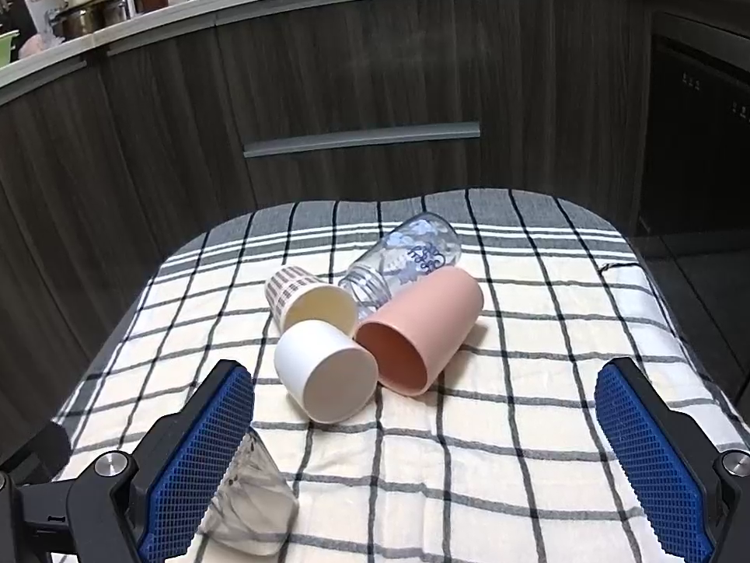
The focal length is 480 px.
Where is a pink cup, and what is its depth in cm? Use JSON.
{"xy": [414, 337], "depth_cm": 34.3}
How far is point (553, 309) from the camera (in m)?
0.447
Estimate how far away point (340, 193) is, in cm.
118.3
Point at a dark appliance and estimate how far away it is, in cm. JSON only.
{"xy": [737, 136], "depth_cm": 62.5}
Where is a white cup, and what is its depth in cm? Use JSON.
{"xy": [323, 368], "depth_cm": 32.8}
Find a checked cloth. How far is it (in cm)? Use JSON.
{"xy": [470, 554], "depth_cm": 24.9}
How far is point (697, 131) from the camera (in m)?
0.764
